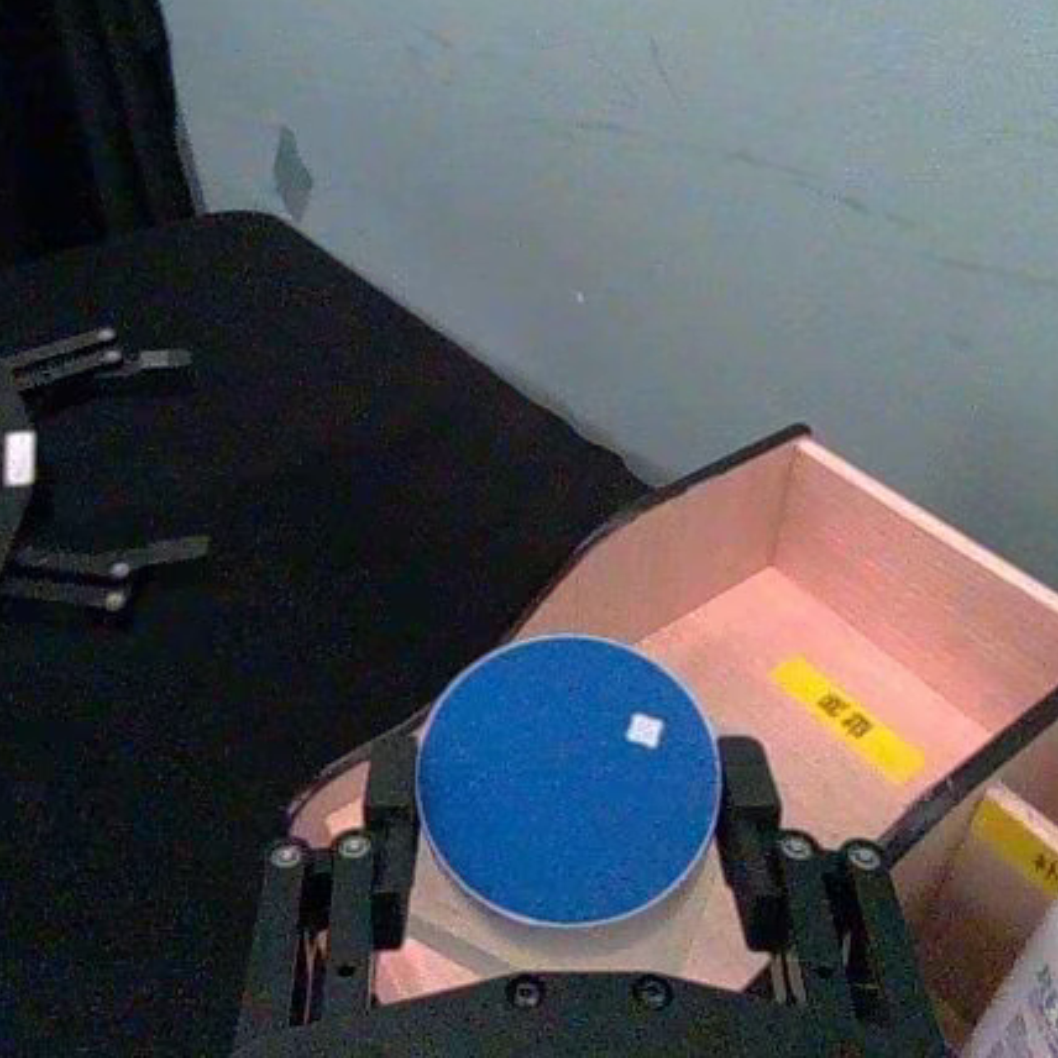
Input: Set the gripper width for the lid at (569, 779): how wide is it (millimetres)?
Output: Approx. 46 millimetres.
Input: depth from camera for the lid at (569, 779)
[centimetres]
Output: Approx. 14.9 centimetres.
